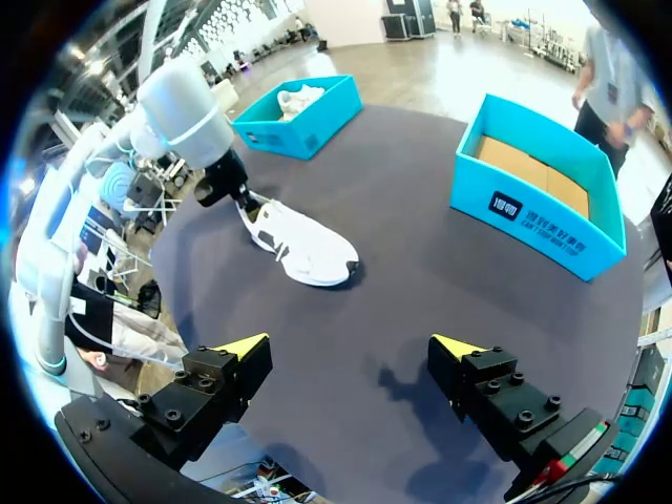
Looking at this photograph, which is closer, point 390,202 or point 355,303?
point 355,303

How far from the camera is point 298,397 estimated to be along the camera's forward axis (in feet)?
1.123

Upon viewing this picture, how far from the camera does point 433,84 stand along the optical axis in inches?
77.31

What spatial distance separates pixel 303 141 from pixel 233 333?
0.521 m

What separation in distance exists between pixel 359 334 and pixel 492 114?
0.604m

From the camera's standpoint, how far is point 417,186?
454 mm

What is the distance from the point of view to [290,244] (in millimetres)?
374

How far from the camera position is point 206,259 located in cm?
55.3

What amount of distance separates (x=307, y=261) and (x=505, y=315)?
1.174ft

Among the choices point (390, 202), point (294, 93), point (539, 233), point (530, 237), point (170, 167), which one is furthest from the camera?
point (170, 167)

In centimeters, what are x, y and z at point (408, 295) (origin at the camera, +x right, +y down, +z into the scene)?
(10.0, 6.4, 36.9)

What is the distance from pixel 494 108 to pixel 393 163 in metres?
0.317

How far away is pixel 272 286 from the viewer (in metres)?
0.451

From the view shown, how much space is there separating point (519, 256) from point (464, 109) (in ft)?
7.067

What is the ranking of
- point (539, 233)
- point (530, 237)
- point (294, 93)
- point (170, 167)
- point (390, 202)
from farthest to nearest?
point (170, 167) > point (294, 93) > point (390, 202) > point (530, 237) > point (539, 233)

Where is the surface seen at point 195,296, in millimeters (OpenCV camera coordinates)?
(-441, 109, 511)

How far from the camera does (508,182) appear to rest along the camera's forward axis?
0.854ft

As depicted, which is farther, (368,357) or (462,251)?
(462,251)

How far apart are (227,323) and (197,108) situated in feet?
1.466

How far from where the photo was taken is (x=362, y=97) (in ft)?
6.991

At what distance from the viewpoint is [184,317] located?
497mm

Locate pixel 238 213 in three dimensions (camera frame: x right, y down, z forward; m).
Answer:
(-0.330, -0.131, 0.584)

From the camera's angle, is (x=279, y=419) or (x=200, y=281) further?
(x=200, y=281)
